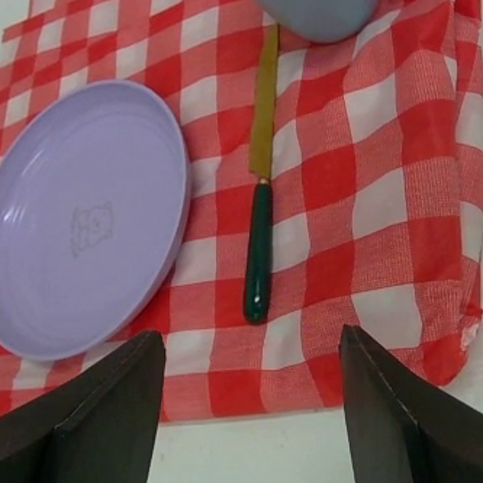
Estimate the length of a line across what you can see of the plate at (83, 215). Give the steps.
Real span ≈ 19.6 cm
Edges: (16, 353), (148, 89)
Span in pixels = √((148 − 16)² + (353 − 89)²) = 295 px
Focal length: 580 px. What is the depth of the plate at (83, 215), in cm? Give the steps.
Distance from the camera = focal length × real span ÷ span in pixels = 580 × 19.6 ÷ 295 = 38.5 cm
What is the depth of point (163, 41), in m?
0.413
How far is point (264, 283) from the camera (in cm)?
31.4
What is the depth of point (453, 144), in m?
0.266
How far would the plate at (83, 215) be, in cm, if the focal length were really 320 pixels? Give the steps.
Distance from the camera = focal length × real span ÷ span in pixels = 320 × 19.6 ÷ 295 = 21.3 cm
